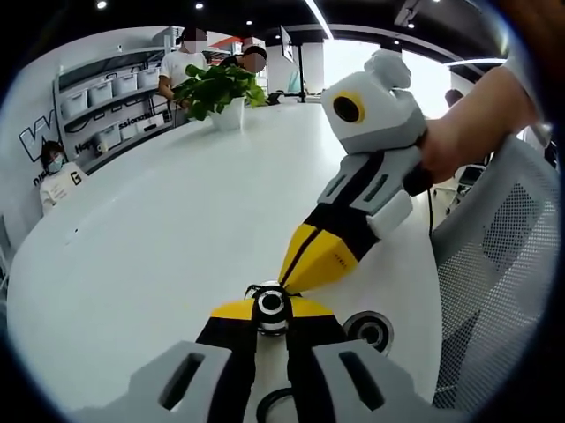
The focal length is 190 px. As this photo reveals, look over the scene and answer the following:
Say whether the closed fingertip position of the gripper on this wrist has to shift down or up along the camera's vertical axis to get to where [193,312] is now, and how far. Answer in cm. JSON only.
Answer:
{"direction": "down", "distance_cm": 2.8}

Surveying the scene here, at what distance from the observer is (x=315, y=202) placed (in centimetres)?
25.1

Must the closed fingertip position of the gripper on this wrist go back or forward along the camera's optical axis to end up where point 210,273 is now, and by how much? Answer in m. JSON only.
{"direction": "forward", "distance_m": 0.054}

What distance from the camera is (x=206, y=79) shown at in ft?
1.712

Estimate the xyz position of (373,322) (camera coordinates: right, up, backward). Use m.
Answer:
(0.066, -0.076, -0.103)

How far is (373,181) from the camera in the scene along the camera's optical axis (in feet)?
0.388

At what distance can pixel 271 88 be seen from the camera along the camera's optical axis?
4.522 metres

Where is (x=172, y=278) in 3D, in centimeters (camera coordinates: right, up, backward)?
(-11.1, -6.7, -16.3)

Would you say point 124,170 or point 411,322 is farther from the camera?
point 124,170

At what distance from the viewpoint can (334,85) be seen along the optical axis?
120mm

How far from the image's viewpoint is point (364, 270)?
0.161m

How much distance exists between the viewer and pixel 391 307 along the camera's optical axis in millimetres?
127

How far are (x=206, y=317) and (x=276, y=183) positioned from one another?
0.728 feet

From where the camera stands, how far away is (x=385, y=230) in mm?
101

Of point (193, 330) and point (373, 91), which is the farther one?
point (193, 330)

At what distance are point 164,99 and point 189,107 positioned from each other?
2.378 m

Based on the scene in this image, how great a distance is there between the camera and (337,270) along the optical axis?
0.358ft

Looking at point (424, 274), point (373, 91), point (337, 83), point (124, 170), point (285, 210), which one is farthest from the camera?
point (124, 170)

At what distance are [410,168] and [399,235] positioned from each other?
122 millimetres

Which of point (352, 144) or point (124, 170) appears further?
point (124, 170)

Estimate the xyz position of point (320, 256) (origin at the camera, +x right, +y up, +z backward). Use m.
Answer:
(0.024, -0.025, -0.107)

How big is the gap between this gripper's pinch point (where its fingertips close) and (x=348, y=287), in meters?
0.067

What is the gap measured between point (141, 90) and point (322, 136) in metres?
2.145

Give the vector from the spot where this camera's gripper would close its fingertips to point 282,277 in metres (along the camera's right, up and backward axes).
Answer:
(-0.001, 0.015, -0.009)

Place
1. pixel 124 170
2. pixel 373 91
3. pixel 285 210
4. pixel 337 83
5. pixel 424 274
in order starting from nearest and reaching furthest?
pixel 373 91 < pixel 337 83 < pixel 424 274 < pixel 285 210 < pixel 124 170

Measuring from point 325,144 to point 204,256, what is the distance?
0.396m

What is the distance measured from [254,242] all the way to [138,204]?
267 mm
